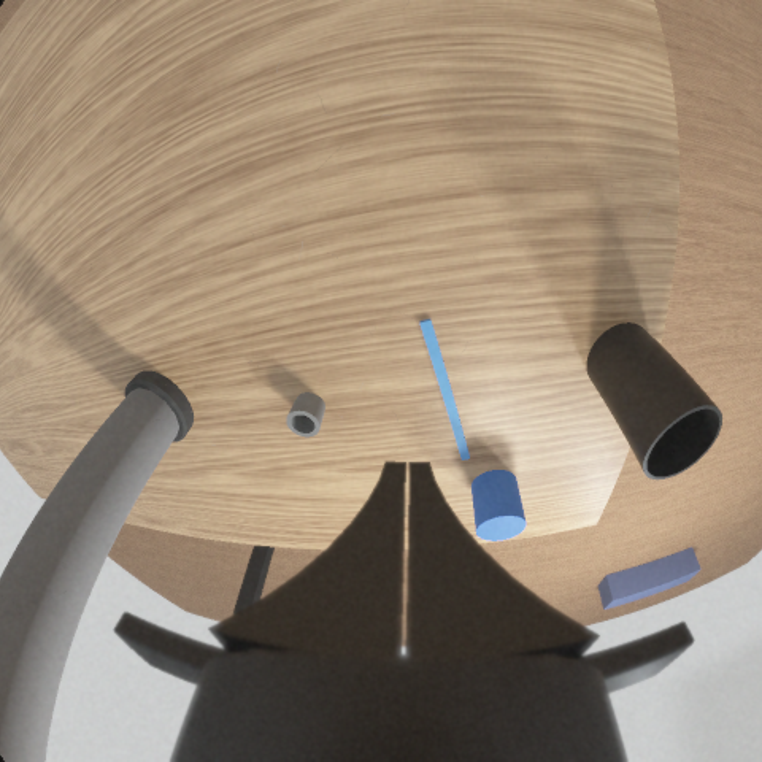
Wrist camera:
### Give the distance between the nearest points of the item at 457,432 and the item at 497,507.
about 3.3 centimeters

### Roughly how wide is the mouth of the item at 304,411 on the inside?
about 2.2 centimeters

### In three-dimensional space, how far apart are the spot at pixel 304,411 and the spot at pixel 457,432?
about 14.2 centimeters

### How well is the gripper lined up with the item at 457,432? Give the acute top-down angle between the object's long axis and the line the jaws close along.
about 72 deg

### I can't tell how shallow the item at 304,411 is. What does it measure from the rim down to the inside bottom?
about 2.0 centimeters

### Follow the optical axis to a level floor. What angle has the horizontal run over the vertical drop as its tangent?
about 36 deg

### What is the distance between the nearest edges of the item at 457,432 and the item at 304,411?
about 10.5 centimeters

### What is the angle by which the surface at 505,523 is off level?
about 2 deg

